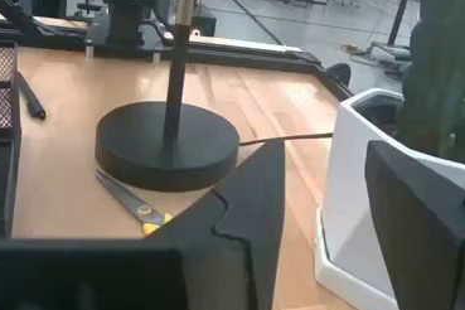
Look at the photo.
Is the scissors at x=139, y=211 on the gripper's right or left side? Hmm, left.
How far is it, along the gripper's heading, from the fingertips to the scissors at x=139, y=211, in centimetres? Something like 20.4 centimetres.
